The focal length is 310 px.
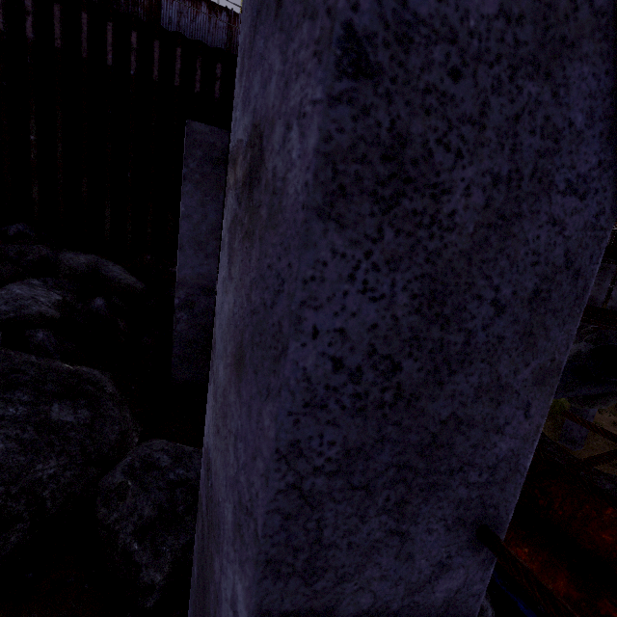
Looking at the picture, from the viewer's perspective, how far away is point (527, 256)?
1.62 feet

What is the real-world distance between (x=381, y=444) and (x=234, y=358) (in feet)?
1.07

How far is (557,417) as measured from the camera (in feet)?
23.5

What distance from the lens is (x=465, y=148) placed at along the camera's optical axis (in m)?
0.39

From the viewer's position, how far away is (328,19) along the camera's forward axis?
1.01ft

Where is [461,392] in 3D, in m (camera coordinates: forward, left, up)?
(0.51, -0.25, -0.14)

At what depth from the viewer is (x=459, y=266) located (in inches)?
17.3

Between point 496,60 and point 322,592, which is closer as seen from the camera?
point 496,60

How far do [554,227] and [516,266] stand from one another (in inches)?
3.9

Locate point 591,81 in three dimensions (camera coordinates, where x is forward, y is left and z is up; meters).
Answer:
(0.45, -0.41, 0.33)

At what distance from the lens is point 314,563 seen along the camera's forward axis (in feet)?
1.57

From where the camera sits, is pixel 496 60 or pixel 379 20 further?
pixel 496 60

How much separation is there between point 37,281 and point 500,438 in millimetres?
6968

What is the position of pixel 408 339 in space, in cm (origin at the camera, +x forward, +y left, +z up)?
(44, -14, -4)

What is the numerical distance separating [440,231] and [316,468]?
0.36 m

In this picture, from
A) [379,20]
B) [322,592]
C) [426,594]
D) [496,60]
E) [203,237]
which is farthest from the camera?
[203,237]

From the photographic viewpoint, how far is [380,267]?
39 cm

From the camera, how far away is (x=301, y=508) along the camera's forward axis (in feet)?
1.44

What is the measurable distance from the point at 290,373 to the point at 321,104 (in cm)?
29

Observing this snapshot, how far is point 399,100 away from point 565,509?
181 inches

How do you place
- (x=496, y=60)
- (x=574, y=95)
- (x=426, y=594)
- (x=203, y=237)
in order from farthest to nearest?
(x=203, y=237) → (x=426, y=594) → (x=574, y=95) → (x=496, y=60)

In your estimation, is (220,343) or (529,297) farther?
(220,343)

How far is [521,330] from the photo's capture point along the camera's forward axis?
1.76 ft
